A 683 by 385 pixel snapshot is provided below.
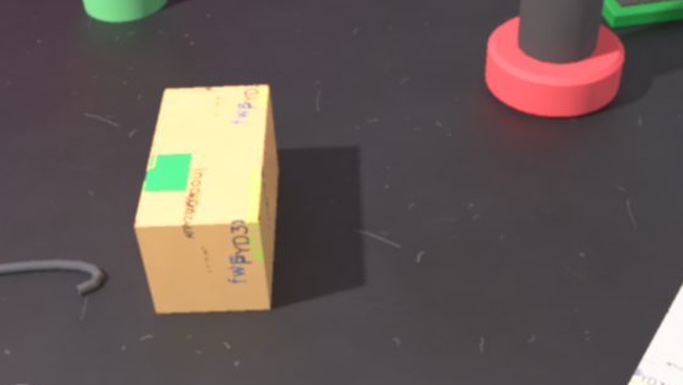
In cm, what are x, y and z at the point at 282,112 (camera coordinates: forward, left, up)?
(70.2, 4.5, 6.1)

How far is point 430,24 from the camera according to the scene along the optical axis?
79.2 cm

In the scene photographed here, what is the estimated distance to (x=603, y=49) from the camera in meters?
0.687

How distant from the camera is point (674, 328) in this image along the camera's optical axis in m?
0.528

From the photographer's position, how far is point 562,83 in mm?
661

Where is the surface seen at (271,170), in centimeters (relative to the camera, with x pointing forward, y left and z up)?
(59.8, 4.6, 1.4)

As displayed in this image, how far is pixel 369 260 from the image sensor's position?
1.897 ft

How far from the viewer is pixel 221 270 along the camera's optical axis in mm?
527

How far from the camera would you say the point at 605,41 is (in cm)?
69.6

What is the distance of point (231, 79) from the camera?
0.739 meters

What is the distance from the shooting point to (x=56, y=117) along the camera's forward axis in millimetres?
708

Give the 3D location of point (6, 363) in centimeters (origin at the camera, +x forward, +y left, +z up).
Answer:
(52.6, 19.3, -9.9)
